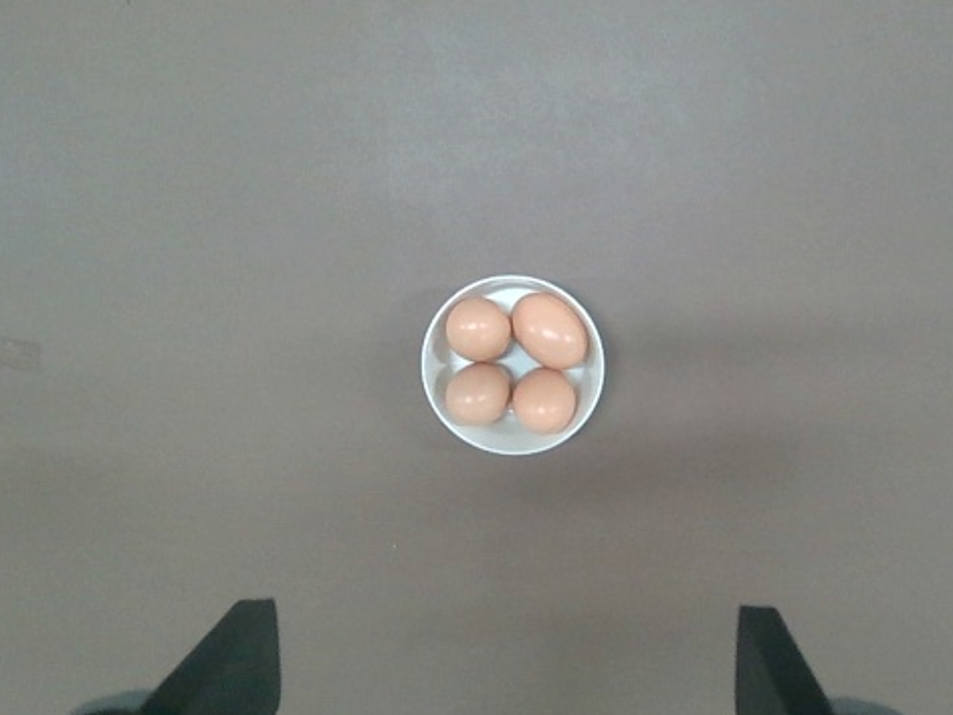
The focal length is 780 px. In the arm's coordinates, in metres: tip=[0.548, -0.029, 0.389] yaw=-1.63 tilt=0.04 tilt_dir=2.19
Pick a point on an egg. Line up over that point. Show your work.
Egg: at (550, 328)
Going straight down, the gripper lands at: (560, 357)
Gap right in the picture ~ -0.006 m
Gap up in the picture ~ 0.020 m
Picture right, in the arm's axes = (cos(yaw), sin(yaw)) = (cos(-1.63), sin(-1.63)) = (-0.059, -0.998)
Picture up, in the arm's axes = (-sin(yaw), cos(yaw)) = (0.998, -0.059)
Move = gap right * picture right + gap up * picture up = -0.006 * (-0.059, -0.998) + 0.020 * (0.998, -0.059) = (0.020, 0.005) m
Goal = tip + move = (0.548, -0.029) + (0.020, 0.005) = (0.568, -0.024) m
Length of the move = sqrt(0.020**2 + 0.005**2) = 0.021 m
Lined up to begin with (within 0.02 m)? 0.021 >= 0.02, so no
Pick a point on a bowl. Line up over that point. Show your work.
Bowl: at (505, 437)
Going straight down, the gripper lands at: (560, 357)
Gap right in the picture ~ -0.038 m
Gap up in the picture ~ -0.054 m
Picture right, in the arm's axes = (cos(yaw), sin(yaw)) = (cos(-1.63), sin(-1.63)) = (-0.059, -0.998)
Picture up, in the arm's axes = (-sin(yaw), cos(yaw)) = (0.998, -0.059)
Move = gap right * picture right + gap up * picture up = -0.038 * (-0.059, -0.998) + (-0.054) * (0.998, -0.059) = (-0.052, 0.041) m
Goal = tip + move = (0.548, -0.029) + (-0.052, 0.041) = (0.496, 0.012) m
Length of the move = sqrt((-0.052)**2 + 0.041**2) = 0.066 m
Lined up to begin with (within 0.02 m)? 0.066 >= 0.02, so no
